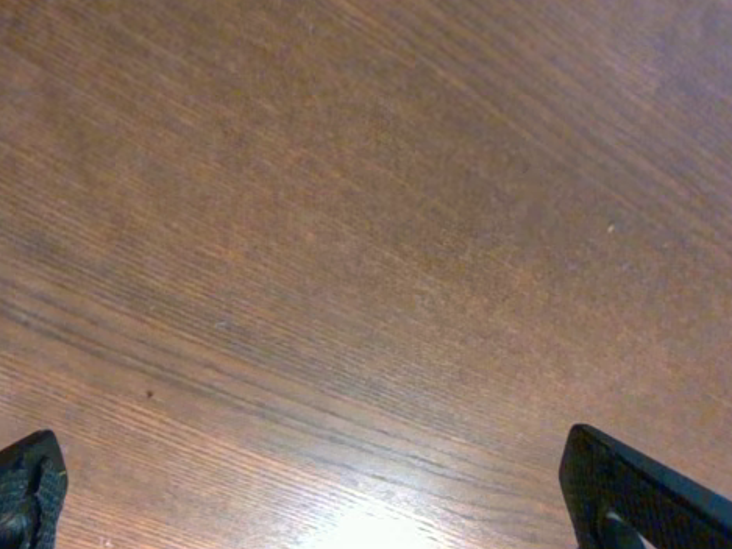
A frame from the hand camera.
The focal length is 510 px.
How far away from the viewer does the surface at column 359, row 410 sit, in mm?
Approximately 228 mm
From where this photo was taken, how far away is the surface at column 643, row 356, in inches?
Approximately 10.7 in
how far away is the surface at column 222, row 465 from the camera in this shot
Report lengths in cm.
Approximately 21.2 cm
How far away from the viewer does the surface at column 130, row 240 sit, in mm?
Approximately 192 mm
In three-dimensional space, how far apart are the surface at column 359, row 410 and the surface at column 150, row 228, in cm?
Approximately 12.0 cm
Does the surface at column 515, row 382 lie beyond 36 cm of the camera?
No
